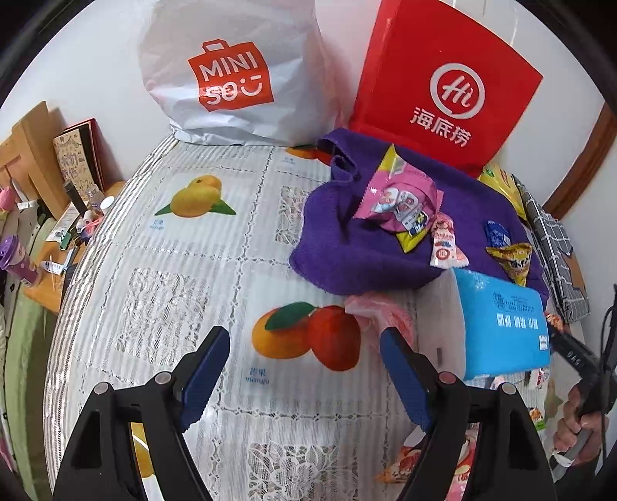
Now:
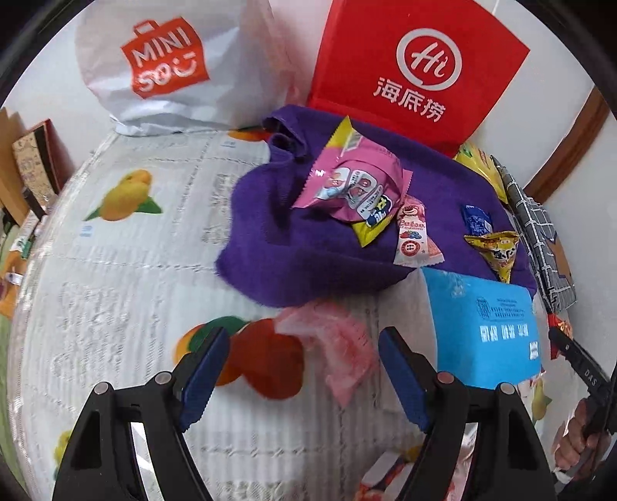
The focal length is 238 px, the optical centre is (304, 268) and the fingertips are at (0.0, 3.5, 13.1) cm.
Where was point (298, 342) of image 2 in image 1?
[357, 324]
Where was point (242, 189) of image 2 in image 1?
[312, 201]
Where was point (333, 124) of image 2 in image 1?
[381, 150]
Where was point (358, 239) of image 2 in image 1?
[401, 246]
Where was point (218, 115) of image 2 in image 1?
[278, 133]
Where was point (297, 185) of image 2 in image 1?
[354, 199]
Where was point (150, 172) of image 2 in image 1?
[219, 178]
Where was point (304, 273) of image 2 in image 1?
[361, 271]
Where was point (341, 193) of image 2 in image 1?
[392, 208]
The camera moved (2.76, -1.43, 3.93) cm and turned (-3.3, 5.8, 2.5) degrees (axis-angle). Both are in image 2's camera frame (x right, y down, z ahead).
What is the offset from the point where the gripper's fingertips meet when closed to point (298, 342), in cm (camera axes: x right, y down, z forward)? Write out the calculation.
Match in image 1: (357, 324)
Lens distortion: small
Without the rotation = (357, 324) rotated by (3.3, -5.8, -2.5) degrees = (334, 307)
Disparity in x = 334 - 298 = 36 px
Pixels from centre = 334 - 304 = 30 px
Depth = (focal length * move right - pixels from centre * move ahead) / disparity = (238 * 2.76 - 30 * 3.93) / 36 = (656.88 - 117.9) / 36 = 538.98 / 36 = 15.0 cm
Right of the camera ≈ -0.4 cm
Down from the camera ≈ 4.9 cm
Offset = (right, down, depth) - fingertips = (-0.4, 4.9, 15.0) - (0.0, 3.5, 13.1) = (-0.4, 1.4, 1.9) cm
Would the fingertips close on that exact spot? no
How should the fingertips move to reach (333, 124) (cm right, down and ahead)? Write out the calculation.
Match in image 1: (381, 150)
Lens distortion: too large to triangulate
Estimated depth ≈ 24.2 cm
Right of the camera ≈ 3.4 cm
Down from the camera ≈ -17.0 cm
Offset = (right, down, depth) - fingertips = (3.4, -17.0, 24.2) - (0.0, 3.5, 13.1) = (3.4, -20.5, 11.1) cm
Would the fingertips close on that exact spot? no
